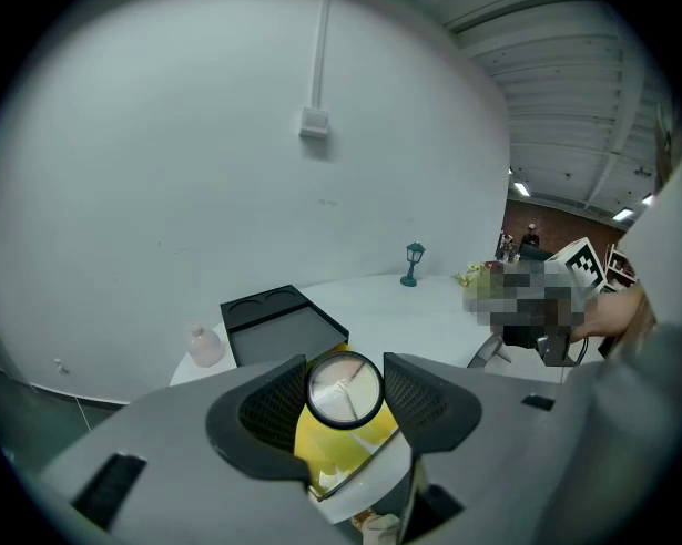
Question: What's the z-distance of pixel (289, 332) from the camera?
Answer: 32.6cm

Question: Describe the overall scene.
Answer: A gripper holds a small round object with a dark rim above a white table next to a plain white wall. On the table are a black tray, a pale pink bottle-like item, a small teal lantern-style lamp and something yellow under the gripper. On the right, an arm reaches in with another device, and a room with ceiling lights opens up behind it.

Question: What's the camera depth reading for pixel (277, 213)?
Answer: 51.9cm

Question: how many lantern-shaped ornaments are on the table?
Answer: just one

Question: Does pixel (348, 178) or pixel (376, 281) sit farther from the camera?
Answer: pixel (376, 281)

Question: Measured from the camera, is the black tray @ (280, 325) farther than the small round compact @ (345, 390)? Write 1 for yes and 0 for no.
Answer: 1

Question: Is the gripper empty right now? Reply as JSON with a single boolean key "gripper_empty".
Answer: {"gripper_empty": false}

